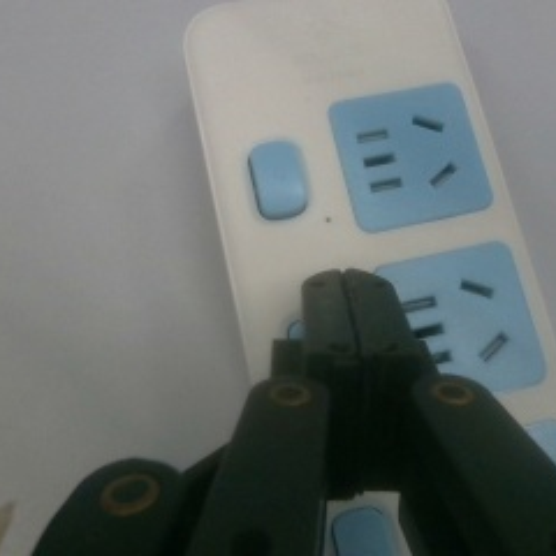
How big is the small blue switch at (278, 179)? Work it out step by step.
Physical size ≈ 1.9 cm
Edges: (271, 141), (286, 218)
Size in the image = √((286 − 271)² + (218 − 141)²) = 78 px
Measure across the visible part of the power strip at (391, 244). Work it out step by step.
Physical size ≈ 6.8 cm
Edges: (235, 290), (513, 209)
Size in the image = √((513 − 235)² + (290 − 209)²) = 290 px
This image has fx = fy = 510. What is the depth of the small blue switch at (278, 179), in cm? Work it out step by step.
Depth = focal length × physical size ÷ size in the image = 510 × 1.9 ÷ 78 = 12.4 cm
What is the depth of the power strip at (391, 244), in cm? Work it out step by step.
Depth = focal length × physical size ÷ size in the image = 510 × 6.8 ÷ 290 = 12.0 cm
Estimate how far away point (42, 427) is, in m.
0.13
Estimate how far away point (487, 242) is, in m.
0.12
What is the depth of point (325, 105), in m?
0.12
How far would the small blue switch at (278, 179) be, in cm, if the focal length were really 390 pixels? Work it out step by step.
Depth = focal length × physical size ÷ size in the image = 390 × 1.9 ÷ 78 = 9.5 cm
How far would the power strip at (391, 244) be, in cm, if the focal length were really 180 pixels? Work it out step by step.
Depth = focal length × physical size ÷ size in the image = 180 × 6.8 ÷ 290 = 4.2 cm
